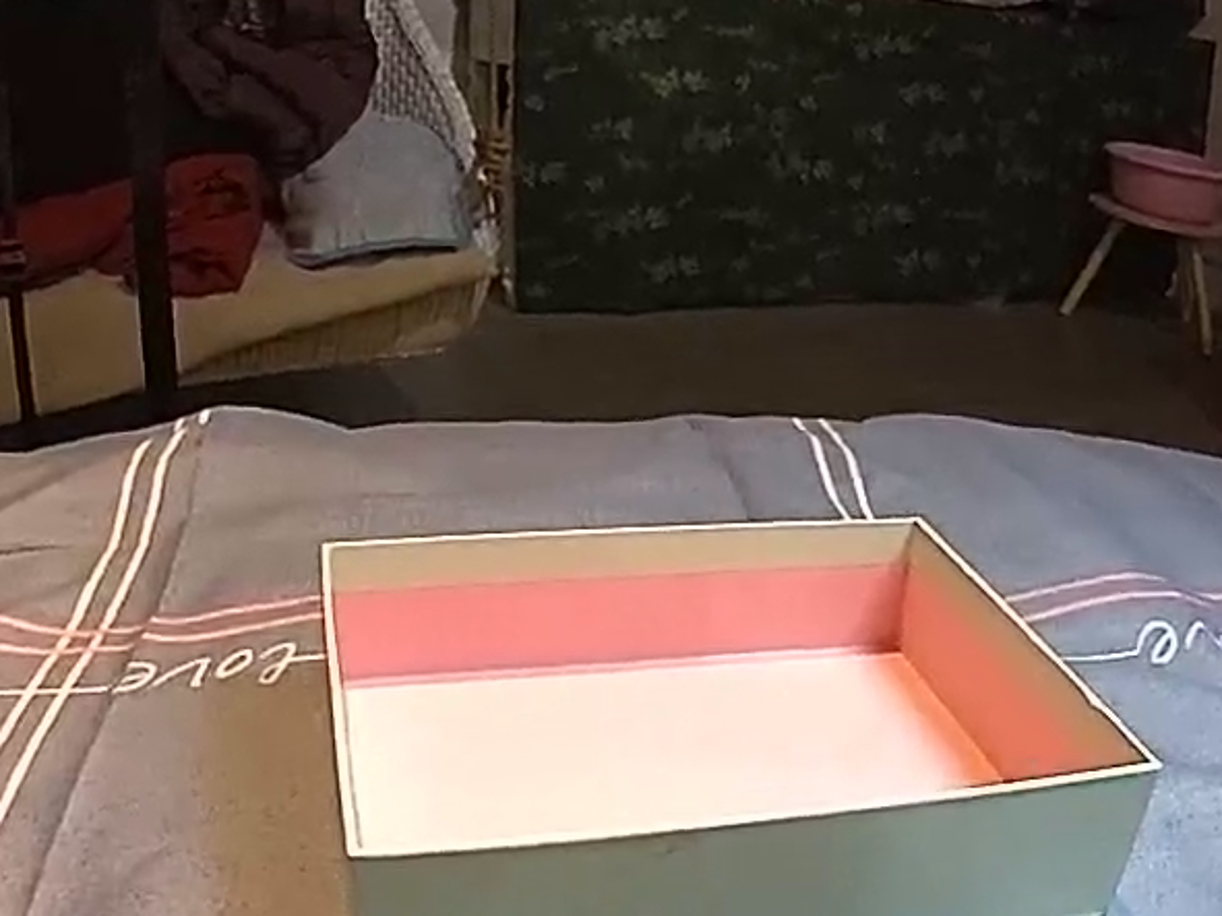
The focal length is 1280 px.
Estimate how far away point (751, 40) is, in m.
2.458
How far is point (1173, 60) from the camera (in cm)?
275.8
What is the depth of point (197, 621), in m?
0.462
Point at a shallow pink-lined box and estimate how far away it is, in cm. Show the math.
Position in the image: (650, 753)
Edge pixels: (340, 782), (1106, 708)
Size in the image = √((1106 − 340)² + (782 − 708)²) = 770 px
True size ≈ 21.5 cm
Distance from the camera = focal length × true size ÷ size in the image = 1280 × 21.5 ÷ 770 = 35.7 cm
